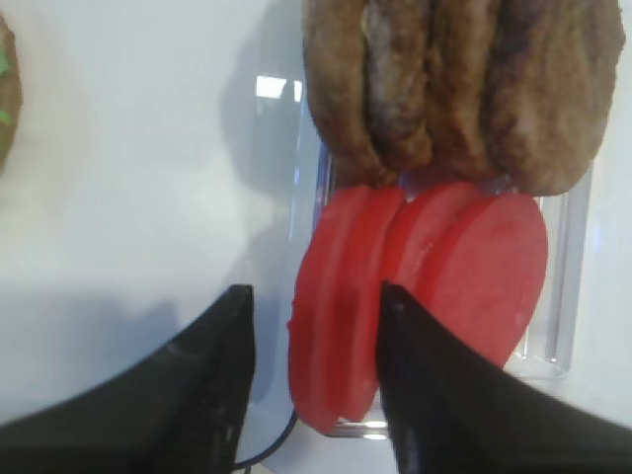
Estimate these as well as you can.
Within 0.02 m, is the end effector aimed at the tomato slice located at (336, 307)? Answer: Yes
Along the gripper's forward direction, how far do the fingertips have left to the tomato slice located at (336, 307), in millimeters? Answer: Roughly 13 mm
